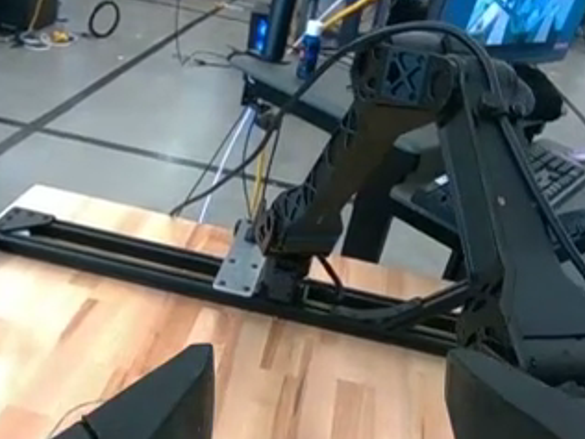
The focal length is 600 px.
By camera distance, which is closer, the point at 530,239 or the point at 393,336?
the point at 530,239

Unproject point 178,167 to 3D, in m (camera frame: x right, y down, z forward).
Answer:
(-0.562, -0.251, 2.975)

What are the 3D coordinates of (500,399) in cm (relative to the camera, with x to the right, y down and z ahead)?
(2.9, 2.5, 8.4)

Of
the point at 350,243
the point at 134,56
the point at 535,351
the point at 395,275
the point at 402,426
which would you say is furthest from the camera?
the point at 134,56

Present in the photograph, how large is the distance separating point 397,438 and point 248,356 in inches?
7.18

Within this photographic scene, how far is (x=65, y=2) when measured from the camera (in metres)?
5.149

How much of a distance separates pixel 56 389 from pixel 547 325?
0.457 metres

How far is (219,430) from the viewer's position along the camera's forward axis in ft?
1.847

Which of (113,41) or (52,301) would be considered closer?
(52,301)

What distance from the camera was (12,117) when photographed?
10.231 ft

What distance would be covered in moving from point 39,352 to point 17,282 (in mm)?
128

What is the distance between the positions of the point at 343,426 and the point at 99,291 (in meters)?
0.332

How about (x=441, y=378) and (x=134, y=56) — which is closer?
(x=441, y=378)

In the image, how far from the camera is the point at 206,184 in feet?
9.398

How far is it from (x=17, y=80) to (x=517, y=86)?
3.684 meters

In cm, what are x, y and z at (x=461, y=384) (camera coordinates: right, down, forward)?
(2.8, 2.8, 9.9)

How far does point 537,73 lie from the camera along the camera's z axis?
3.907 ft

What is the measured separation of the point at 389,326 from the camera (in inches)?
28.39

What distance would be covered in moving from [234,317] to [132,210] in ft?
0.871

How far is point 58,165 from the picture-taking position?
2.767m

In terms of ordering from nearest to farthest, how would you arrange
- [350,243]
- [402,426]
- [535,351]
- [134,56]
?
1. [535,351]
2. [402,426]
3. [350,243]
4. [134,56]

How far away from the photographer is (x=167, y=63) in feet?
14.194

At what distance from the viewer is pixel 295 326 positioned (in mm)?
726
